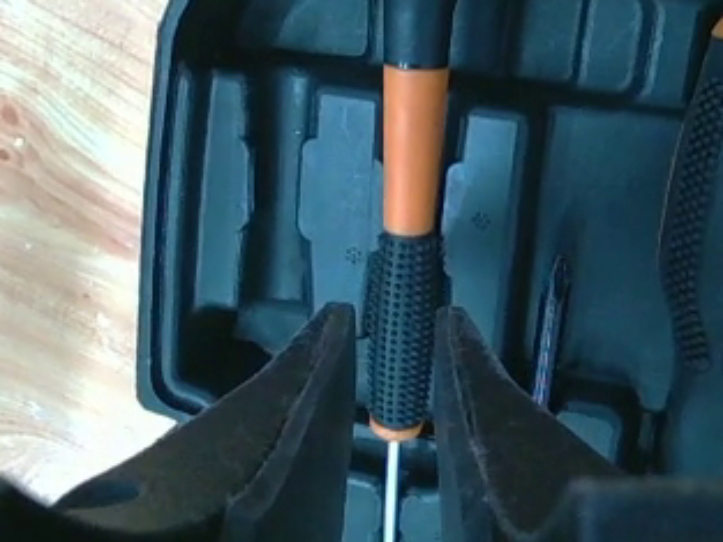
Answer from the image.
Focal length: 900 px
* **farther object (pixel 666,14 | pixel 389,360):** Pixel 389,360
* **pixel 622,273–pixel 389,360 distance:** 5.0 cm
* **pixel 232,243 depth value:** 19.3 cm
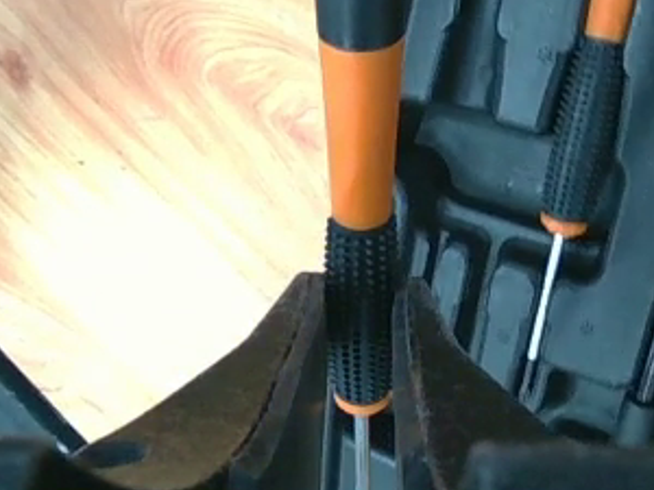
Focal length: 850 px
* **farther object (pixel 325,305 | pixel 559,327):** Pixel 559,327
* **pixel 559,327–pixel 70,412 distance:** 22.5 cm
* **pixel 25,38 depth value:** 31.3 cm
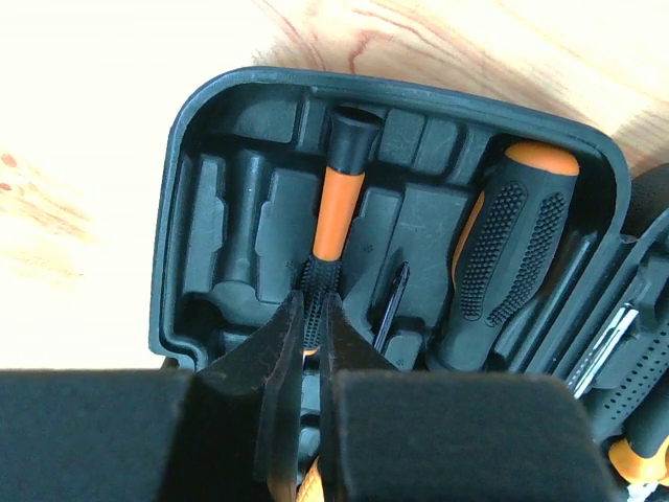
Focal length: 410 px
* **farther object (pixel 397,303 | pixel 249,470):** Pixel 397,303
* **pixel 249,470–pixel 397,303 distance:** 9.8 cm
* **pixel 50,326 depth value:** 17.8 cm
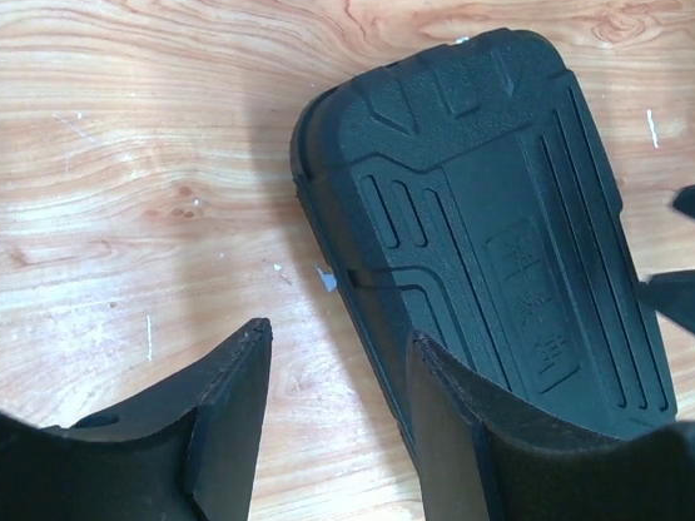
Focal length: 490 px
* **farther object (pixel 278,122 | pixel 321,185):** Pixel 278,122
* **pixel 661,268–pixel 278,122 distance:** 28.3 cm
* **pixel 450,289 depth value:** 20.9 cm
